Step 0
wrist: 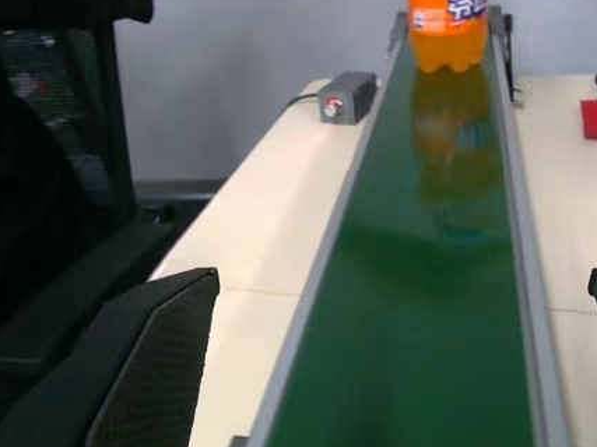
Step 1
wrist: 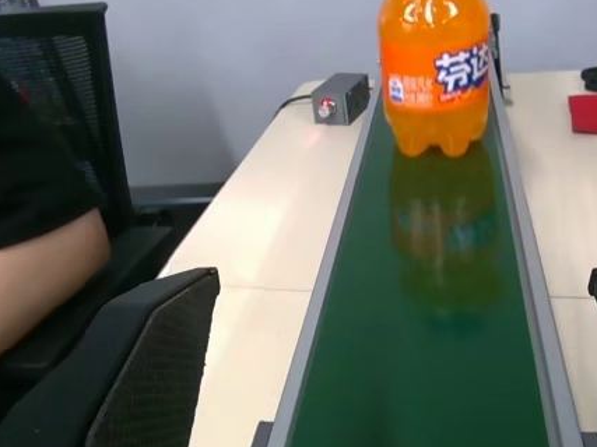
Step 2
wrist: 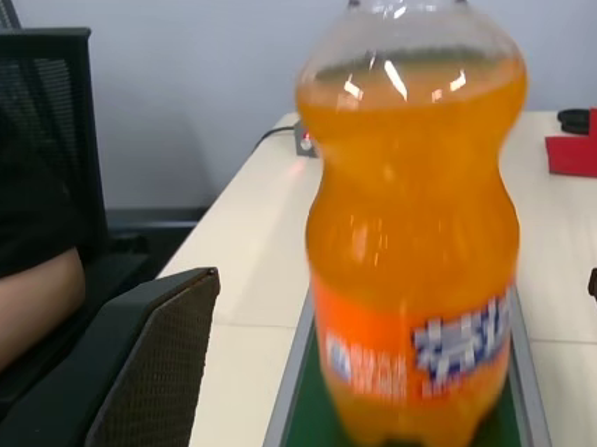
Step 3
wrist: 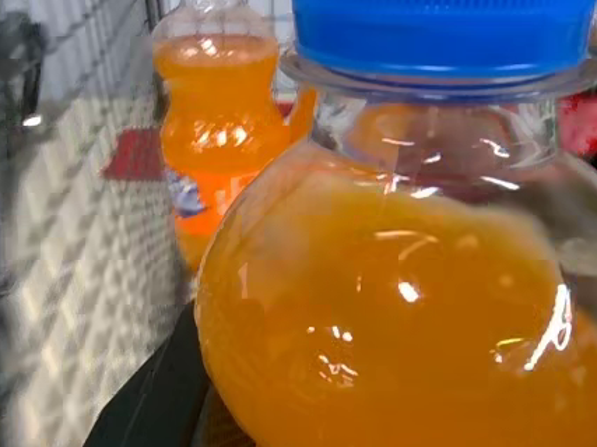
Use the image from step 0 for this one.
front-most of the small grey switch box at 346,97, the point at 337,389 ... The point at 337,389.
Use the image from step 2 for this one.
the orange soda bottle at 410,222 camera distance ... 136 mm.
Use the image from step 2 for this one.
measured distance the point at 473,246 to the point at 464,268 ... 6 mm.
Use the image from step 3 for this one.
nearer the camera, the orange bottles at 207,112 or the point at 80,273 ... The orange bottles at 207,112.
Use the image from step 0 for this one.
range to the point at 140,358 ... 70 mm.
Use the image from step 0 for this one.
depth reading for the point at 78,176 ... 768 mm.
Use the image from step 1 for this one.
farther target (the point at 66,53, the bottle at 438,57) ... The point at 66,53.
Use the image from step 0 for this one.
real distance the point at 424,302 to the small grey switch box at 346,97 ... 380 mm.
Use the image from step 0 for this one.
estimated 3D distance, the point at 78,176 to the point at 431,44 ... 523 mm.
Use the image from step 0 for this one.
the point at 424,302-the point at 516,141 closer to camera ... The point at 424,302.
